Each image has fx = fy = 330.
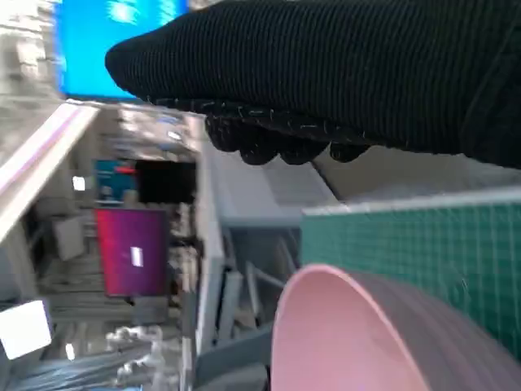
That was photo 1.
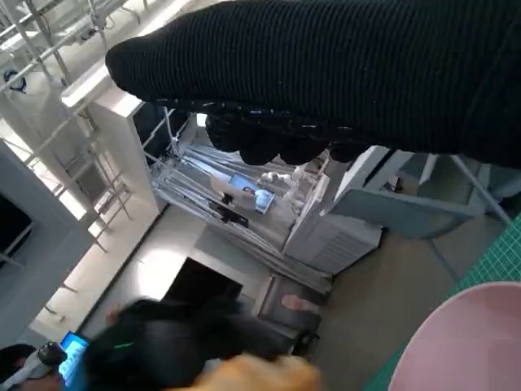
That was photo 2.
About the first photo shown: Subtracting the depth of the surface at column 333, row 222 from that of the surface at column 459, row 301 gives -198 mm.
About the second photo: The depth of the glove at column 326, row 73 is 68 mm.
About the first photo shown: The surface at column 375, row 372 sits 209 mm from the camera.
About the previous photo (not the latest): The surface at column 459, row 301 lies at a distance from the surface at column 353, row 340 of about 89 mm.
